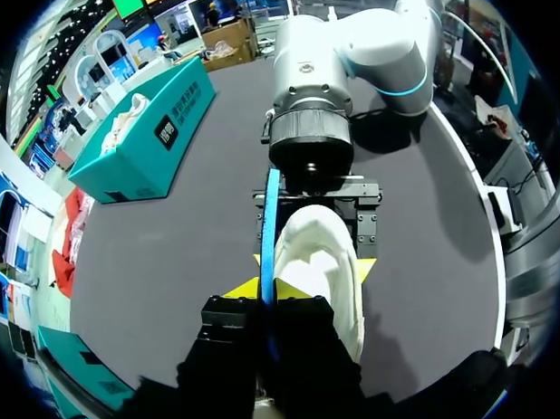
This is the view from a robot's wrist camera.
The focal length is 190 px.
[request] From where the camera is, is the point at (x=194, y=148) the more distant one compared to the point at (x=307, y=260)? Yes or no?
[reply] Yes.
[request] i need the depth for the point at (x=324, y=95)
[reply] 6.7 inches.
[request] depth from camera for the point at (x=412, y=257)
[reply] 8.0 inches.
